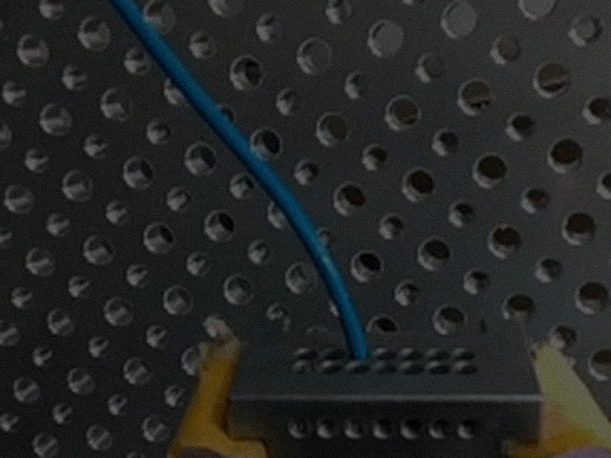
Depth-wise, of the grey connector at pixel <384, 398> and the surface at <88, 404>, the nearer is the grey connector at pixel <384, 398>.
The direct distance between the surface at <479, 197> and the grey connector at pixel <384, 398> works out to 12.5 centimeters.
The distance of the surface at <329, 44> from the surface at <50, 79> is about 8.3 centimeters.
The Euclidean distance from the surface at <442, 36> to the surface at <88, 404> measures 16.0 centimeters.
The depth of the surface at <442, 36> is 22.6 centimeters.
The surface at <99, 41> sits 25.2 centimeters from the camera.
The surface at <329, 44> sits 23.4 centimeters from the camera.
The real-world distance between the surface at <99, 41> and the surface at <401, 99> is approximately 8.8 centimeters.
